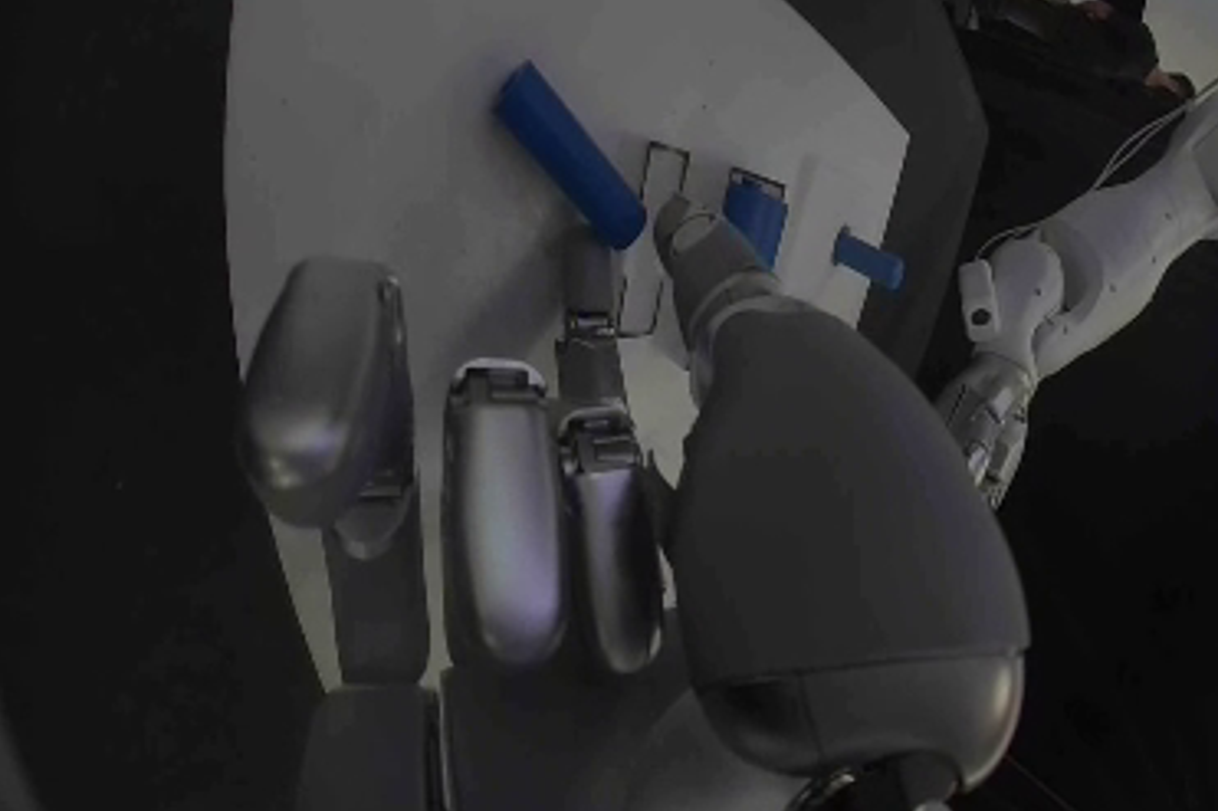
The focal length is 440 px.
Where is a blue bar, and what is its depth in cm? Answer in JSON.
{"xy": [530, 109], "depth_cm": 10.3}
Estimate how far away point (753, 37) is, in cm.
16.3
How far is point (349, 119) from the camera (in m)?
0.084
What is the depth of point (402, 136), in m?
0.094
